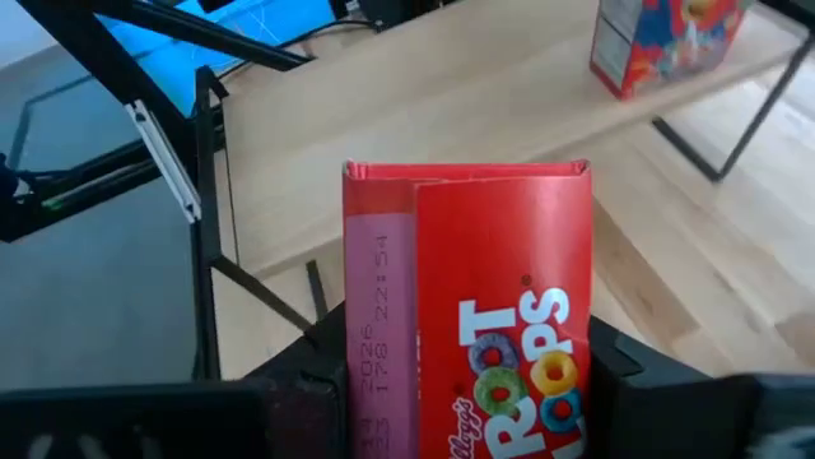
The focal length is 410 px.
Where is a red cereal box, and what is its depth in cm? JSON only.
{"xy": [467, 233], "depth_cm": 6.8}
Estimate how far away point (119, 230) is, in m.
1.826
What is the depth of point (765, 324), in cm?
32.3
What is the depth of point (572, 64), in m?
0.308
